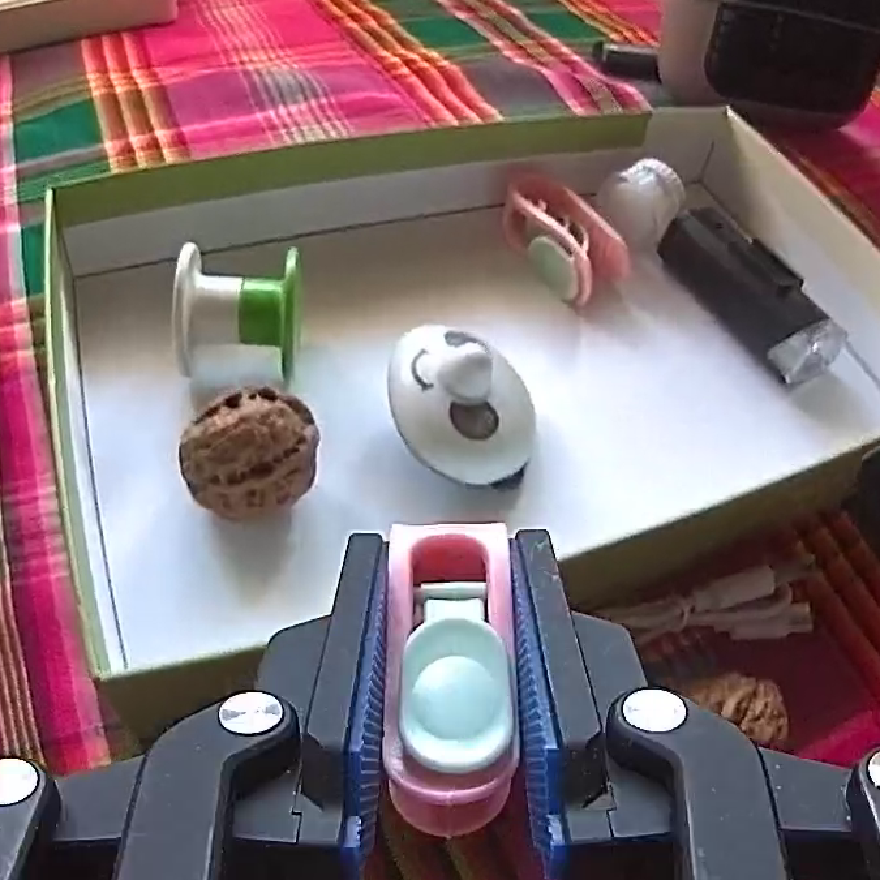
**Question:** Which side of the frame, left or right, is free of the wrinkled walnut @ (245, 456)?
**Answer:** right

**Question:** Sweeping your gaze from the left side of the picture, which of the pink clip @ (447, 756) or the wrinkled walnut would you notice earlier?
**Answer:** the wrinkled walnut

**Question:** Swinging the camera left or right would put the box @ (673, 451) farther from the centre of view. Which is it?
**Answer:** left

